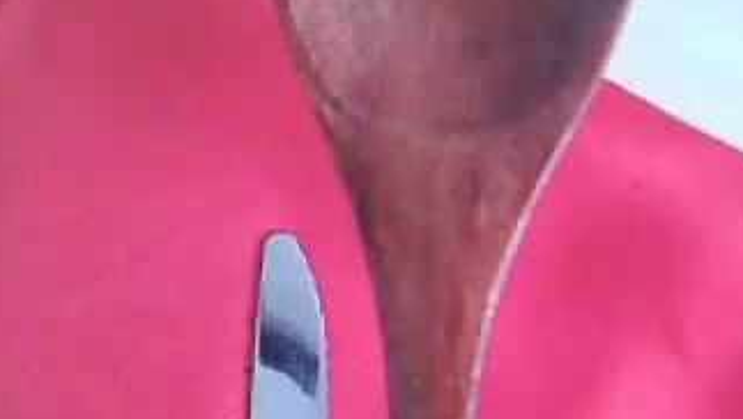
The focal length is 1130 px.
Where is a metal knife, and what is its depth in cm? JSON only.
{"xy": [290, 360], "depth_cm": 24.6}
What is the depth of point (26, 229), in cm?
26.3
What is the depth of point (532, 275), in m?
0.242
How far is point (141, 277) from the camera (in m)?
0.257
